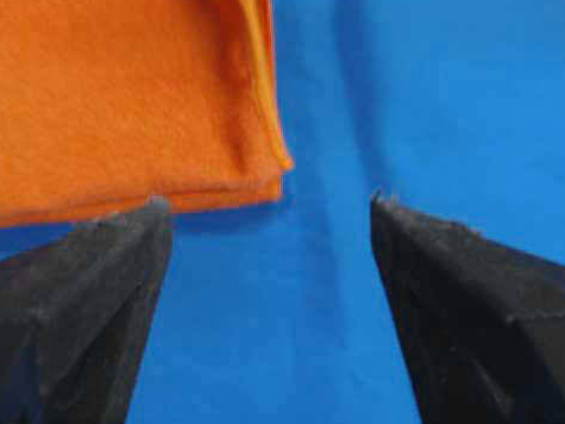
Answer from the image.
Now find how far the spot at pixel (224, 123) is from the spot at pixel (224, 224). Measure in centimeters. around 4.3 centimetres
If I drew a straight line from the spot at pixel (320, 85) to the spot at pixel (249, 409), how long would it be in centimeters? around 14.2 centimetres
the spot at pixel (194, 331) further than 16 centimetres from cam
Yes or no? yes
From the spot at pixel (194, 331), how far is the spot at pixel (54, 18) in centimeters? around 15.4 centimetres
Is the spot at pixel (250, 372) in excess of 50 centimetres from the lens? Yes or no? no
Judge whether the spot at pixel (224, 224) lies more than 50 centimetres away from the camera. Yes or no? no
